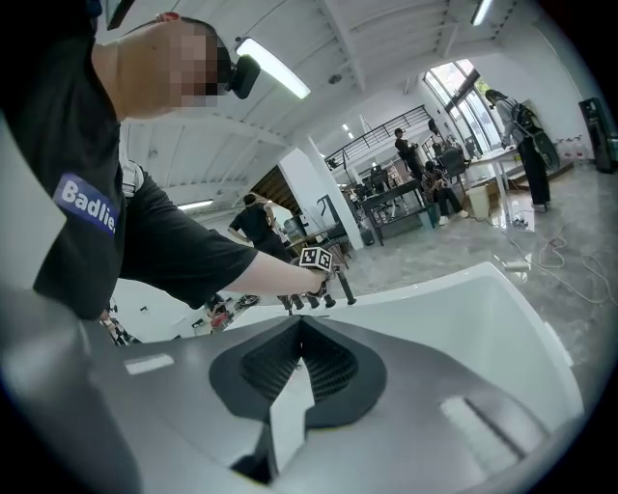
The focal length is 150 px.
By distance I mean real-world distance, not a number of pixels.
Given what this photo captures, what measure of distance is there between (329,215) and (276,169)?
2080mm

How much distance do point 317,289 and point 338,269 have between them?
16.6cm

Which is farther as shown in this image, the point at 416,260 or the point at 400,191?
the point at 400,191

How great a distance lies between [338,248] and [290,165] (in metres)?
2.44

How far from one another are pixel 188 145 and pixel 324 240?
343.2cm

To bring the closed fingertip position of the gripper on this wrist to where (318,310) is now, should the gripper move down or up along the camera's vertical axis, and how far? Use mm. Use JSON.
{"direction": "down", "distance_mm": 297}

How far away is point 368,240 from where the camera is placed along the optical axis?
2868 millimetres

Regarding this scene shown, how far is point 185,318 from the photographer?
262.9cm

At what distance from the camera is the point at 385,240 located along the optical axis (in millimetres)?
2607

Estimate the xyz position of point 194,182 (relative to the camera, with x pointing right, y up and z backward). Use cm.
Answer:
(-246.2, 131.8, -261.1)

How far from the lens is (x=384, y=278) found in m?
1.59

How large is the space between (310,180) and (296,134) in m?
1.31

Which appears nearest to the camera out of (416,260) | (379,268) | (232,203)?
(416,260)

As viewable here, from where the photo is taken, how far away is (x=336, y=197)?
2854 mm

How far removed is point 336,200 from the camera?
9.416 feet

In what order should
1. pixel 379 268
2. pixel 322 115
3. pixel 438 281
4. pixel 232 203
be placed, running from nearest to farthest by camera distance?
pixel 438 281 → pixel 379 268 → pixel 322 115 → pixel 232 203

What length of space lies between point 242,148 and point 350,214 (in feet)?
8.50

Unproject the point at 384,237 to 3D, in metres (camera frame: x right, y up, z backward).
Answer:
(1.620, 0.093, -2.769)

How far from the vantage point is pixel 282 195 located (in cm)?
489.8

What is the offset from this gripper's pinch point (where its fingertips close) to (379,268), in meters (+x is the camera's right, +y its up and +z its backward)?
(1.009, -0.310, -1.747)

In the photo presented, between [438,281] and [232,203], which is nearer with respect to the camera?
[438,281]

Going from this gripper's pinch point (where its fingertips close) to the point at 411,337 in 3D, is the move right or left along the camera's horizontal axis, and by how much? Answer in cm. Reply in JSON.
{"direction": "right", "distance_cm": 40.3}

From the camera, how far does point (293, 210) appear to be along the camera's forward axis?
5.57 metres

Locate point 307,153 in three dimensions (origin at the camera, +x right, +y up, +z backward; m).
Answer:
(0.032, 1.869, -2.784)

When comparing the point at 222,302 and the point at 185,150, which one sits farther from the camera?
the point at 222,302

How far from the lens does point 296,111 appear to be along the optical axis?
215.8 cm

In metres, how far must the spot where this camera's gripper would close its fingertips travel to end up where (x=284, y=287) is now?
0.27
